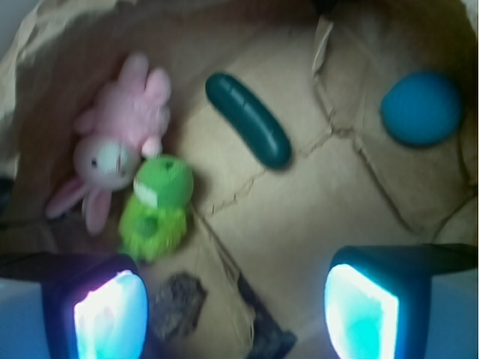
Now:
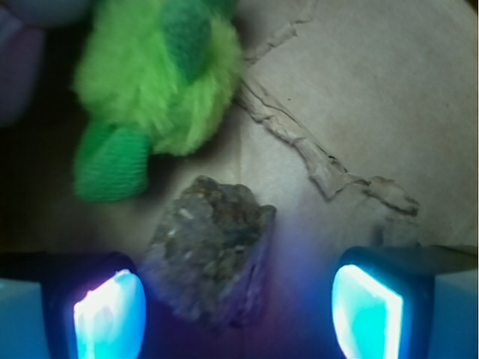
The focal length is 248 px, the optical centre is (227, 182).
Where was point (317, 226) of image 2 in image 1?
[227, 304]
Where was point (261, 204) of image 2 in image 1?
[202, 288]
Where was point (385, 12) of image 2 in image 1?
[290, 192]
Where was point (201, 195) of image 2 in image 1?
[169, 286]
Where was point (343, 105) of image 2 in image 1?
[252, 246]
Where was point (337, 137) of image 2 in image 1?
[245, 262]
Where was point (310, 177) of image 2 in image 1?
[228, 281]
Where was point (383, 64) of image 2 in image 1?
[279, 226]
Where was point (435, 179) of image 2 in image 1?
[292, 293]
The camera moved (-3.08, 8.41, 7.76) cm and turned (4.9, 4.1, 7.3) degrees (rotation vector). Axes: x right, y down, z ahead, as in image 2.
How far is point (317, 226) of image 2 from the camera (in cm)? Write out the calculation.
Same point in image 1: (227, 304)
Lens distortion: small
With the camera's turn undone = (227, 304) rotated by (-4.9, -4.1, -7.3) degrees = (227, 332)
Disparity in y = 332 - 226 = 106 px
Pixels from centre = 332 - 182 = 150 px
Depth = (focal length × move down - pixels from centre × move ahead) / disparity = (248 × 8.41 - 150 × 7.76) / 106 = (2085.68 - 1164) / 106 = 921.68 / 106 = 8.7 cm
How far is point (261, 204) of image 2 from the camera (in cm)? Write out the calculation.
Same point in image 1: (202, 288)
Lens distortion: small
With the camera's turn undone = (202, 288) rotated by (-4.9, -4.1, -7.3) degrees = (198, 319)
Disparity in y = 319 - 204 = 115 px
Pixels from centre = 319 - 182 = 137 px
Depth = (focal length × move down - pixels from centre × move ahead) / disparity = (248 × 8.41 - 137 × 7.76) / 115 = (2085.68 - 1063.12) / 115 = 1022.56 / 115 = 8.9 cm
